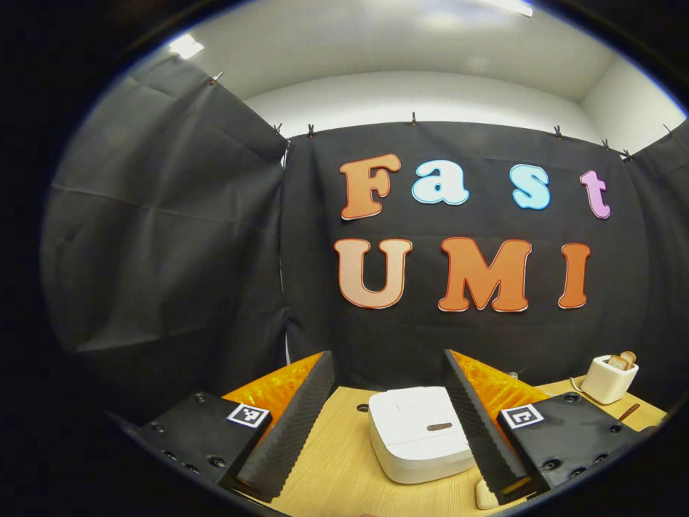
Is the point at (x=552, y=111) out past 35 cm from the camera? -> Yes.
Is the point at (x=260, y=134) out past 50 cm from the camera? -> Yes.
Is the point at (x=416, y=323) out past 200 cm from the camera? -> No.
